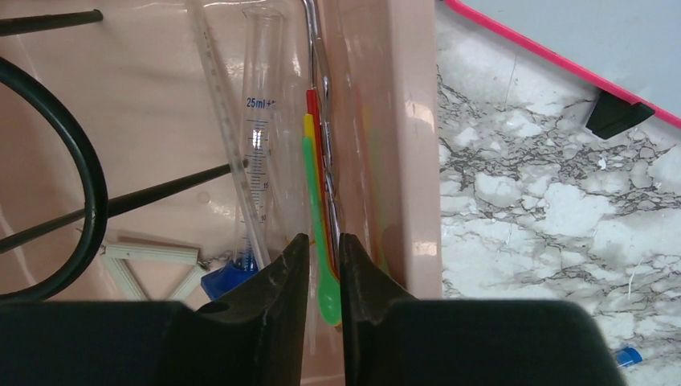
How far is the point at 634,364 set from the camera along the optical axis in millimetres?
327

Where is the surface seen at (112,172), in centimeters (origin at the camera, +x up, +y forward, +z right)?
(1.6, 22.0, -14.8)

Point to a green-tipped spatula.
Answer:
(316,200)

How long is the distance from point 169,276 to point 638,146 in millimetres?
356

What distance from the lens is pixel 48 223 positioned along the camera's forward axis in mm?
203

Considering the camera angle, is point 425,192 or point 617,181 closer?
point 425,192

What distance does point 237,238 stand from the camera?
0.240 metres

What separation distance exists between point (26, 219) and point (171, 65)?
0.118m

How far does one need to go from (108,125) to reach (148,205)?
54mm

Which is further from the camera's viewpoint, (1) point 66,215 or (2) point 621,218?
(2) point 621,218

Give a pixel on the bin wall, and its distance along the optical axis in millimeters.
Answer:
(401, 162), 89 millimeters

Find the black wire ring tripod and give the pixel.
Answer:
(80, 185)

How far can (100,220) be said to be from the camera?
10.3cm

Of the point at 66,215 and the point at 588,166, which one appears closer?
the point at 66,215

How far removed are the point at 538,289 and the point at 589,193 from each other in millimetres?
88

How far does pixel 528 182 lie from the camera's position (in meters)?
0.257

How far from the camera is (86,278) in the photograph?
227 mm

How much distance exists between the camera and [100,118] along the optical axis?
210 millimetres

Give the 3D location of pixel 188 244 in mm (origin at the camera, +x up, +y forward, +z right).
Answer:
(-33, 238, -107)

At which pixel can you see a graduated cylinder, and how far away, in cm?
[262, 121], 20.0 cm

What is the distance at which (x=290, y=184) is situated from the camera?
0.682 feet
